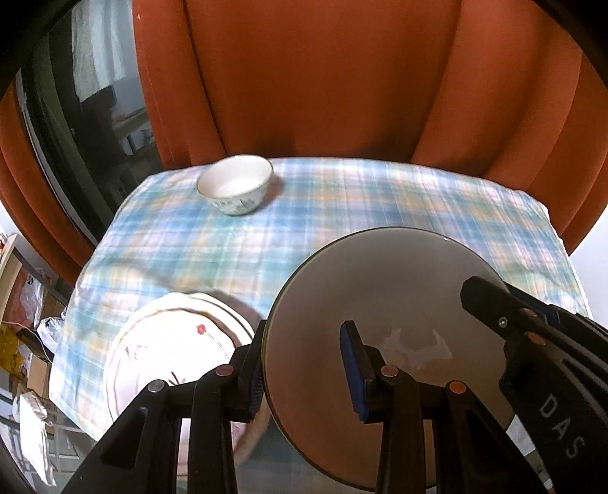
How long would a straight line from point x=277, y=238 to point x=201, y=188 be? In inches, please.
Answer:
About 5.8 inches.
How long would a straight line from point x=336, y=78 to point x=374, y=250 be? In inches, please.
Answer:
About 15.2 inches.
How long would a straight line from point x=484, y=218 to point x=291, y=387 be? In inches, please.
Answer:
About 19.8 inches.
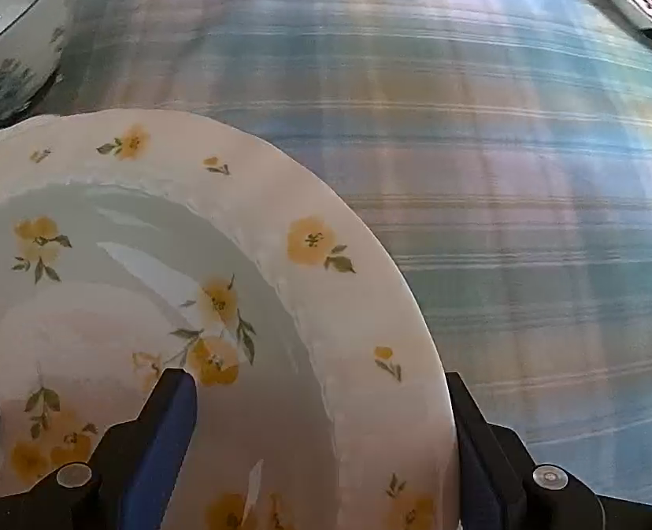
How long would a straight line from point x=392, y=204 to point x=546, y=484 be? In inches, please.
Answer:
About 5.4 inches.
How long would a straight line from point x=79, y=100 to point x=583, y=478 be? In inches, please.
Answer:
About 10.9 inches.
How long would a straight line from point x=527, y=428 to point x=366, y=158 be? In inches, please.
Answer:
About 5.0 inches.
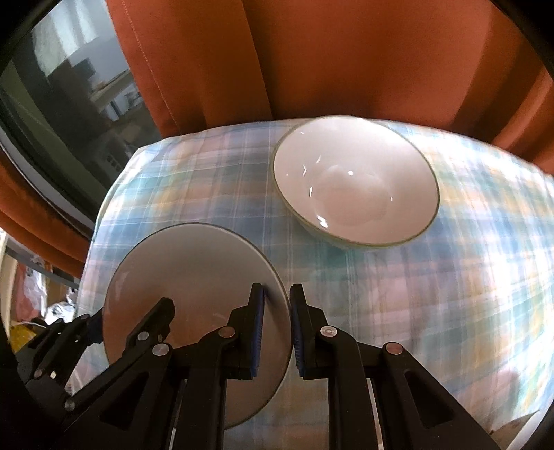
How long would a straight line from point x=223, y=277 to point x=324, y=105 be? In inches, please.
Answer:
About 10.1 inches.
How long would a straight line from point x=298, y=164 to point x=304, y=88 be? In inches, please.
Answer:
About 6.0 inches.
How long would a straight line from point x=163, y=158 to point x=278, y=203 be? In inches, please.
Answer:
About 7.5 inches.
